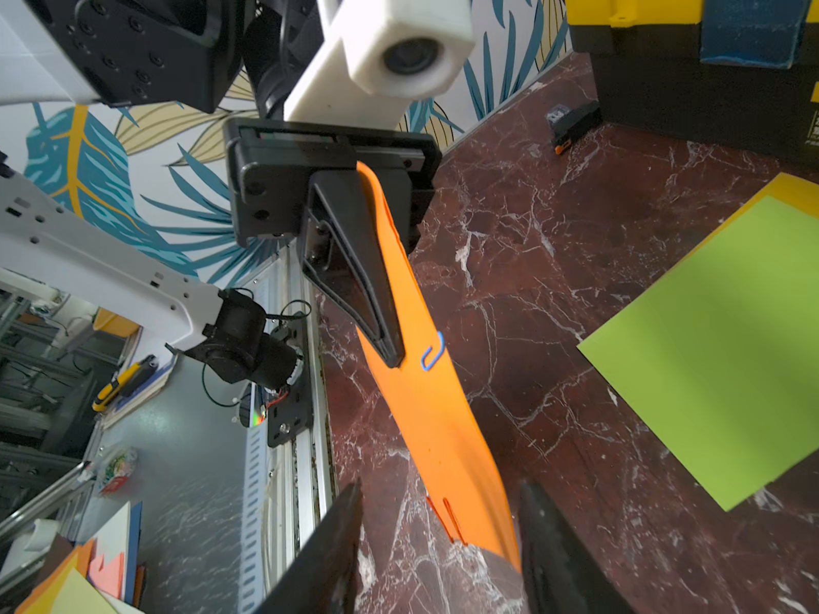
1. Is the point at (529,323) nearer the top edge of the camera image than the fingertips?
Yes.
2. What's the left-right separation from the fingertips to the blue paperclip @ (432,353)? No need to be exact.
That's 3 mm to the left.
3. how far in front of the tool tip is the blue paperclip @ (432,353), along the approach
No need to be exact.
I'd say 41 mm.
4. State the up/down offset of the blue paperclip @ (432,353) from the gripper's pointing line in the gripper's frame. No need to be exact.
Approximately 17 mm up.
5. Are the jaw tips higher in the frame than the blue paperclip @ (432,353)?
No.
